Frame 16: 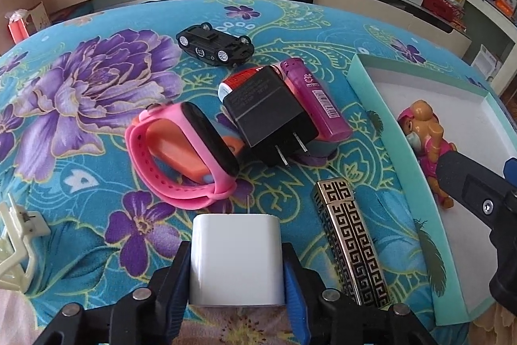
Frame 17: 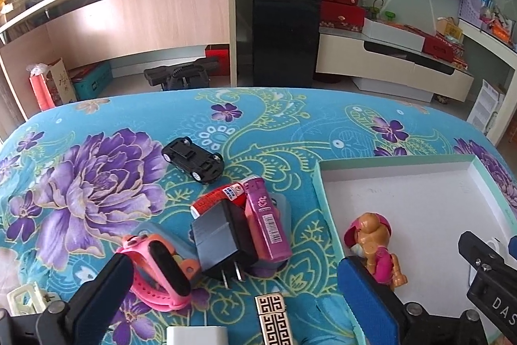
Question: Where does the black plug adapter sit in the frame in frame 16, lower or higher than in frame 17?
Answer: Higher.

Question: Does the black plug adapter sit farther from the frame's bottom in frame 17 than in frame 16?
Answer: No.

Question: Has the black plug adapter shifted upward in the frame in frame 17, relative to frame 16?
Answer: No.

